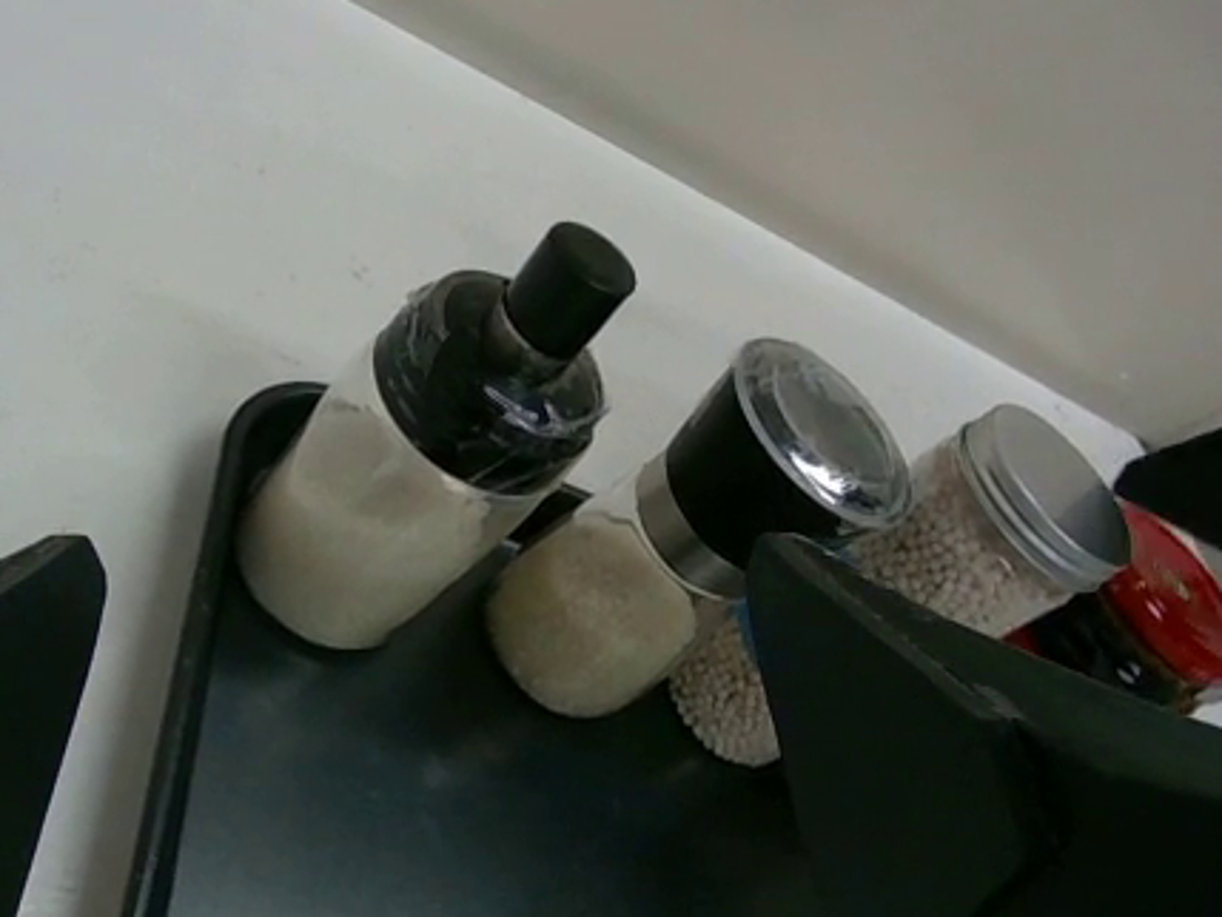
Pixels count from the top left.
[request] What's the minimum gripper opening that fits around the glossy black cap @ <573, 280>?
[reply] 31 mm
